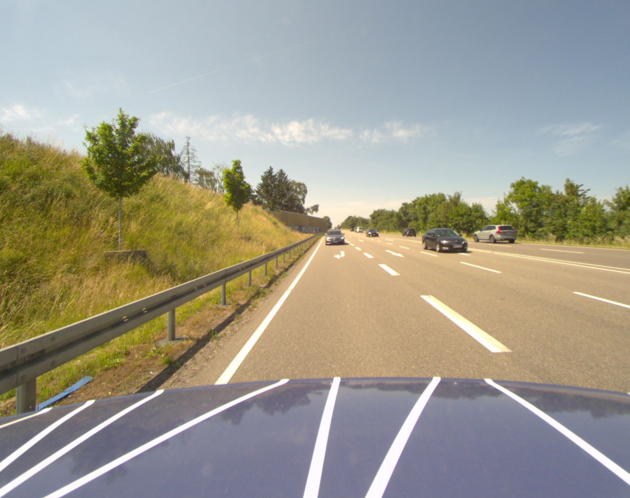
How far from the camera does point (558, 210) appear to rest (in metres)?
24.9

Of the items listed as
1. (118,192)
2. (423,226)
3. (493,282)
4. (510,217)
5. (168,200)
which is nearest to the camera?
(493,282)

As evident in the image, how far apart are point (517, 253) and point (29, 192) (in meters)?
21.9

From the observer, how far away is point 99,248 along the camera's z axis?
10.7 m

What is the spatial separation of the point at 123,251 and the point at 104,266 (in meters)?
1.05

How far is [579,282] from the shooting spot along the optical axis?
766 cm

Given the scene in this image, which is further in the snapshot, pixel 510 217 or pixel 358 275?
pixel 510 217

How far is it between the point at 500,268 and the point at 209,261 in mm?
12313

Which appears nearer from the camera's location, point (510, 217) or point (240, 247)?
point (240, 247)

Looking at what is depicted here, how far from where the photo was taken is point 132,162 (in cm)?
1127

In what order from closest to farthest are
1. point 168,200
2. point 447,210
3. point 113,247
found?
point 113,247 → point 168,200 → point 447,210

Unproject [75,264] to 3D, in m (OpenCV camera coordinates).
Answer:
(-7.29, 0.45, 9.74)

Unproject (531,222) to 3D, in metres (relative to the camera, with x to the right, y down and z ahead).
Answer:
(22.90, -2.80, 29.23)

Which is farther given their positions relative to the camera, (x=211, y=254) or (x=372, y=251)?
(x=372, y=251)

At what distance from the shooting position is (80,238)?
10581mm

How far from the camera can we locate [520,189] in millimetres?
31033

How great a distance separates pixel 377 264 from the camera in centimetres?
1318

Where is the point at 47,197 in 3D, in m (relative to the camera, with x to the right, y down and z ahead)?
(-9.26, -1.85, 11.02)

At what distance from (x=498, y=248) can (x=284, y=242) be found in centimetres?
1877

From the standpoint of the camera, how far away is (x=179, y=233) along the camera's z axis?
1469cm

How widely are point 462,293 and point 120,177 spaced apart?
458 inches

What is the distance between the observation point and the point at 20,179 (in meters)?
10.6

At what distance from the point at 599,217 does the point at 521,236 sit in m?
6.92
